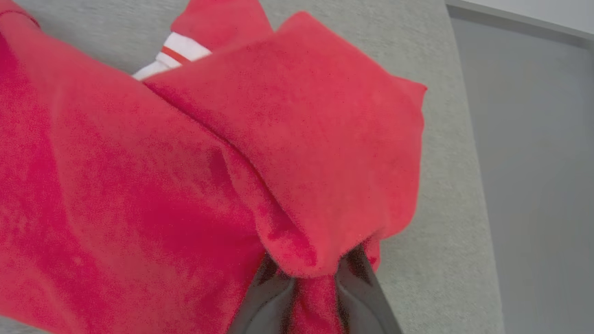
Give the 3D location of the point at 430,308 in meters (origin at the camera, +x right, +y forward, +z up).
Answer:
(0.082, 0.202, -0.087)

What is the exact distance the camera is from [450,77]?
25.9cm

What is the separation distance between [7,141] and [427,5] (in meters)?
0.29

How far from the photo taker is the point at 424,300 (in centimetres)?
20.2

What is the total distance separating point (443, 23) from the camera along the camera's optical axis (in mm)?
276

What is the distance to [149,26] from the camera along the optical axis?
0.658ft

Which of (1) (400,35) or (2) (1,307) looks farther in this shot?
(1) (400,35)

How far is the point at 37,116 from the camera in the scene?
0.482 feet

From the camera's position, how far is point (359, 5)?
24.7 centimetres

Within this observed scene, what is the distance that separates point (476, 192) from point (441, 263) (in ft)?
0.20

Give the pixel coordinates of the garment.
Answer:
(78,168)

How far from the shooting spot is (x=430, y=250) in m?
0.21

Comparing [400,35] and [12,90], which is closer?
[12,90]

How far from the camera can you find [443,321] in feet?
0.67

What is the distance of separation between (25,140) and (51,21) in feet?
0.27

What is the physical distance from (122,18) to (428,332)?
25.9 cm

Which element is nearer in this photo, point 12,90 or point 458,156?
point 12,90

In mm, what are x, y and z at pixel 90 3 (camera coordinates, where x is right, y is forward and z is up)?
(-118, 196, 93)
